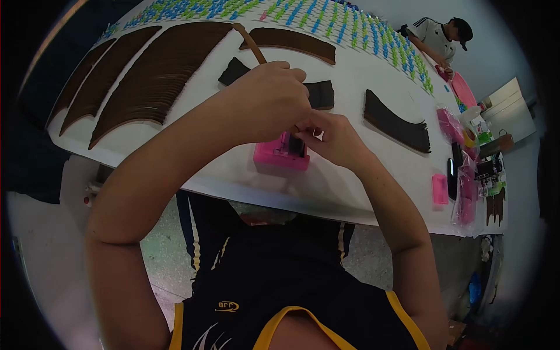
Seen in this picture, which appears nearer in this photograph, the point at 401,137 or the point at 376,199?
the point at 376,199

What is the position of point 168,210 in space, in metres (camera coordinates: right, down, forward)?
(-0.687, 0.209, 0.937)

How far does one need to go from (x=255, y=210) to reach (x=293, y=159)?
790 millimetres

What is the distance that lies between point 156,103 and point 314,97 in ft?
1.321

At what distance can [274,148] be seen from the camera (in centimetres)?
34.5

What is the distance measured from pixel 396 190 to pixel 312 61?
0.427 metres

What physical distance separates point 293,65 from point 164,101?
0.357 meters

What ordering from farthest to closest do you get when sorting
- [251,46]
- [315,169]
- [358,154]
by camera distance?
[315,169] > [358,154] > [251,46]

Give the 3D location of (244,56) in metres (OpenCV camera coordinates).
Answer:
(-0.097, -0.332, 0.407)

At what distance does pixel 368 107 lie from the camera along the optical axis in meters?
0.438

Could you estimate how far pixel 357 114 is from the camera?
0.438 m

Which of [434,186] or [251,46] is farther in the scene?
[434,186]

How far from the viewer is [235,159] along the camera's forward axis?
0.355 meters

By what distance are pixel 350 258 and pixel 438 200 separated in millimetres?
791

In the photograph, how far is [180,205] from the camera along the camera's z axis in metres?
0.462

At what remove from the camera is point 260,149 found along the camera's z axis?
345 millimetres

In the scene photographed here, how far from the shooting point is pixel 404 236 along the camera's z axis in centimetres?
25.5

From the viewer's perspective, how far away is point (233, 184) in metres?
0.377

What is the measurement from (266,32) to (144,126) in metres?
0.477

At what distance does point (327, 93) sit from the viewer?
0.425 metres

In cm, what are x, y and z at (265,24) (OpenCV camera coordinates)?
(-5.0, -55.6, 47.1)

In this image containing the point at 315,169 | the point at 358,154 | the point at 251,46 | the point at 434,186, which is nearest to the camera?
the point at 251,46

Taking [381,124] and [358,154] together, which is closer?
[358,154]
